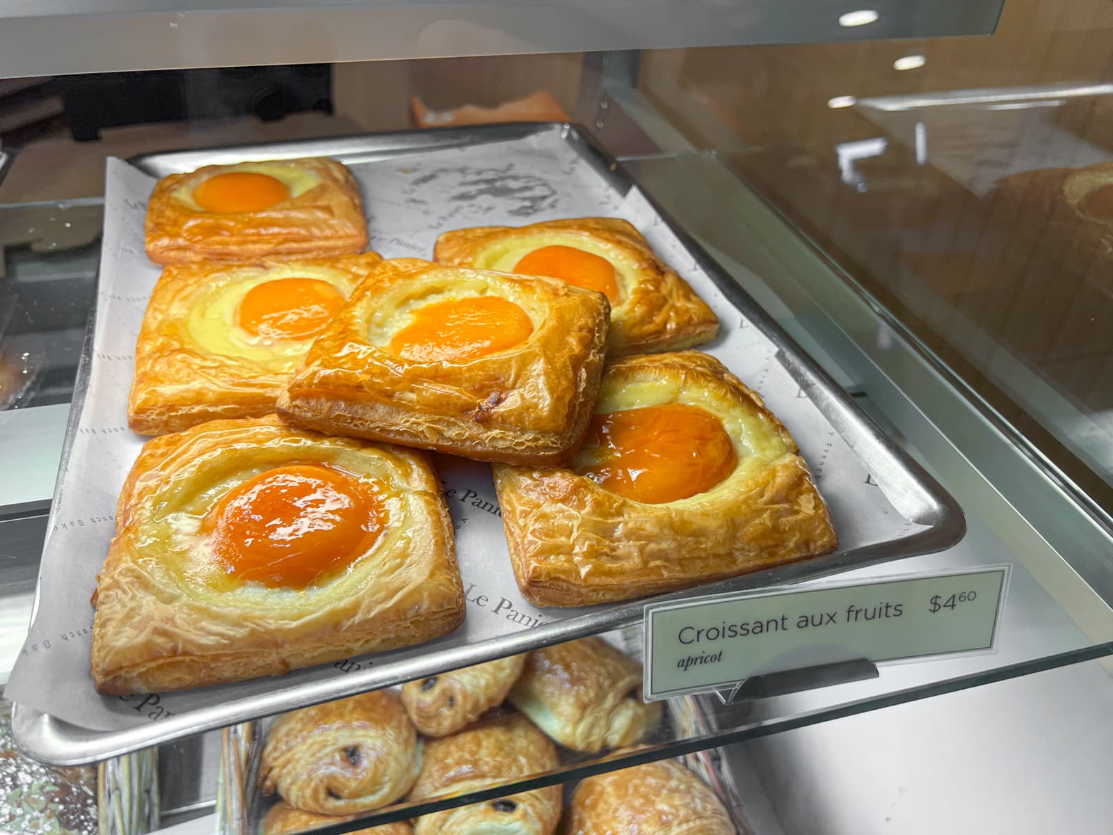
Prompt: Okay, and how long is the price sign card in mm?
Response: 99 millimeters

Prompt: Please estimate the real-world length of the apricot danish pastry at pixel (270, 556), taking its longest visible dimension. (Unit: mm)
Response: 115 millimeters

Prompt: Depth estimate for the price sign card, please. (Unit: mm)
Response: 344 millimeters

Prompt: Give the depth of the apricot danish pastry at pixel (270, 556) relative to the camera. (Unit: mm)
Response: 393 millimeters

